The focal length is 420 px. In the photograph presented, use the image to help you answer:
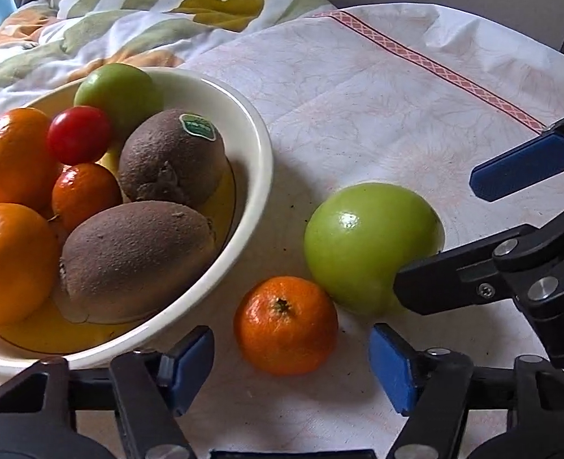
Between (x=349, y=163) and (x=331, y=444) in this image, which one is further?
(x=349, y=163)

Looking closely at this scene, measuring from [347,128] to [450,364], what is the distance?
186 mm

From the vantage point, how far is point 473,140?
24.6 cm

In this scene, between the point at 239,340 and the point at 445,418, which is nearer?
the point at 445,418

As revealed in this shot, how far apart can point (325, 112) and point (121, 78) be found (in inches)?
5.06

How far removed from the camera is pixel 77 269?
0.487 ft

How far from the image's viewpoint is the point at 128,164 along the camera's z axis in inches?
7.02

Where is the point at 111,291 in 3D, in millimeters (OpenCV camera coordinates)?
(-64, 23, 148)

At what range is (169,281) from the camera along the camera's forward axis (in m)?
0.156

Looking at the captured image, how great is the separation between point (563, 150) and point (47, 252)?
0.226 meters

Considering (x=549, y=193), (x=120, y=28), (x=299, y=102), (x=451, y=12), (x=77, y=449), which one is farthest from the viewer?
(x=120, y=28)

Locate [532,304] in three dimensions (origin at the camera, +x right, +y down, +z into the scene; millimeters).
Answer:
(52, 15, 76)

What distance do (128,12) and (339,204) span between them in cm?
75.2

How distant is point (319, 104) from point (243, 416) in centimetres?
19.8

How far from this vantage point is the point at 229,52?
319mm

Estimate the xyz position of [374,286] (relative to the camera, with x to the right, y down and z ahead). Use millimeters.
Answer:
(33, 20, 147)

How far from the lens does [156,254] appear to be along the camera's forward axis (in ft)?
0.505

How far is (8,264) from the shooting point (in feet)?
0.485

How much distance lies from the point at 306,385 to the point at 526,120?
9.46 inches

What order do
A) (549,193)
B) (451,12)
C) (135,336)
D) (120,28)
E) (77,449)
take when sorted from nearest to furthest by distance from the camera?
(77,449), (135,336), (549,193), (451,12), (120,28)

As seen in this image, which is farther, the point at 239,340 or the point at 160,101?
the point at 160,101

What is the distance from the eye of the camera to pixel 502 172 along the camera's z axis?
0.540ft

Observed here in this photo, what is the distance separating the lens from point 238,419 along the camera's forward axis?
0.150 meters
